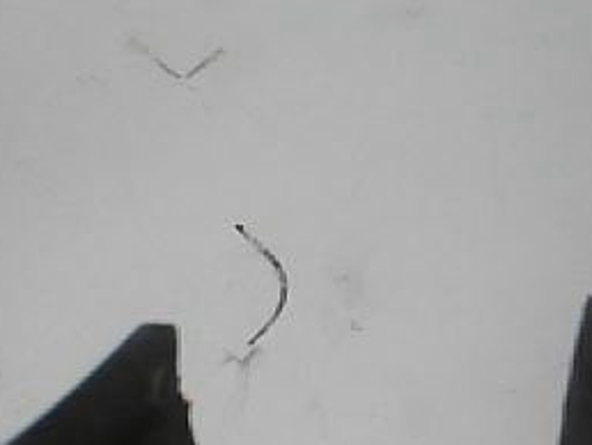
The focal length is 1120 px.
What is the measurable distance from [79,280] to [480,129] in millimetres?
144

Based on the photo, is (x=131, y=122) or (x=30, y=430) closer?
(x=30, y=430)

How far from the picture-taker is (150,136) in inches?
15.57

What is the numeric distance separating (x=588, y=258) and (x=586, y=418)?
0.851ft

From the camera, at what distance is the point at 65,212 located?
1.265ft

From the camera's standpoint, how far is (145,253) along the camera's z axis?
1.236 ft

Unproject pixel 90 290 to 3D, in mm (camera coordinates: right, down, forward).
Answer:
(-66, 21, 373)

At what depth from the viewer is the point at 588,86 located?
390 millimetres

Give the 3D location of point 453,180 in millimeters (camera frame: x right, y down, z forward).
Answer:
(53, -14, 379)

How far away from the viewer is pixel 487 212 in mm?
373

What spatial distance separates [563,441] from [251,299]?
0.810 ft

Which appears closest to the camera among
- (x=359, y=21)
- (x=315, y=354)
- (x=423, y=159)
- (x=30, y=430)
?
(x=30, y=430)

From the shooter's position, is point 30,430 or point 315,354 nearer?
point 30,430

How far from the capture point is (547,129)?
1.261ft

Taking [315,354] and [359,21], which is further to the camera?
[359,21]

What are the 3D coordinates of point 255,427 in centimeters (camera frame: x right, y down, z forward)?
(-1.2, 6.2, 34.9)

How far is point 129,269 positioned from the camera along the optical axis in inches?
14.76

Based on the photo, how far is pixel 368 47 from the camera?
40.4cm

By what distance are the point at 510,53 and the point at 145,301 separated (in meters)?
0.155

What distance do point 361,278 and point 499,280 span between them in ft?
0.147

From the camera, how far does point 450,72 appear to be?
0.397 meters

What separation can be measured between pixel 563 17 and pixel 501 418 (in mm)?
152

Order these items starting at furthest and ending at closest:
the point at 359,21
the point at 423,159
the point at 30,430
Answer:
the point at 359,21
the point at 423,159
the point at 30,430
